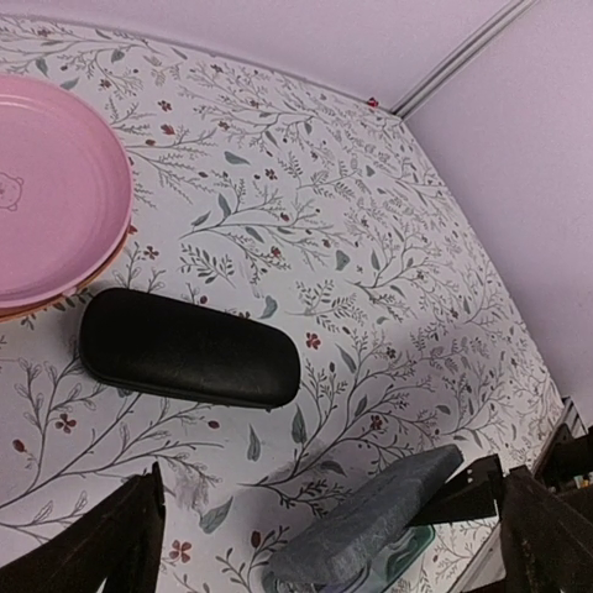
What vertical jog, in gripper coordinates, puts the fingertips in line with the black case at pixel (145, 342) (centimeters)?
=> down 4.3 centimetres
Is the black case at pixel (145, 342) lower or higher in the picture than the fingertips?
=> higher
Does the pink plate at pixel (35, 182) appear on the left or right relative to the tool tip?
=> left
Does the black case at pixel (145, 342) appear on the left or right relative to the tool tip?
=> left
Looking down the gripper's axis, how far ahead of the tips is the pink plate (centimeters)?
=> 19.0 centimetres
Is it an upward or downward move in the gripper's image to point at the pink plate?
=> up
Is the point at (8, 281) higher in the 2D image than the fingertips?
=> yes
